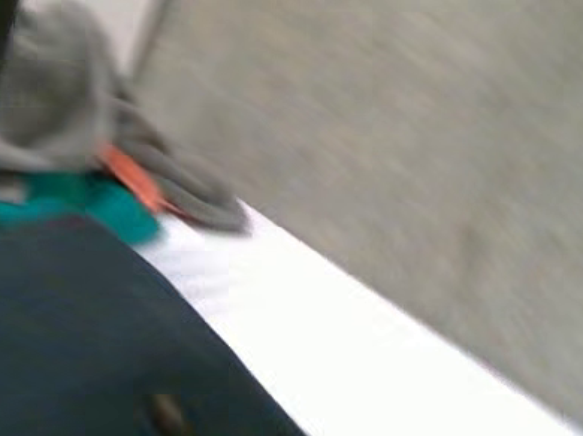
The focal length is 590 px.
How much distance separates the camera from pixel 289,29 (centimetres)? Roughly 77.5 cm
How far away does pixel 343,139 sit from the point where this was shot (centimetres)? Roughly 73.4 cm
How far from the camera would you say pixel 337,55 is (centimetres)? Roughly 73.6 cm
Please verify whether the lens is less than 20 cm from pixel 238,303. No
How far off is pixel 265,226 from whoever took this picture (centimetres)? Roughly 76.6 cm
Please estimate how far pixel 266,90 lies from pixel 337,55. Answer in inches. Roughly 4.5 in
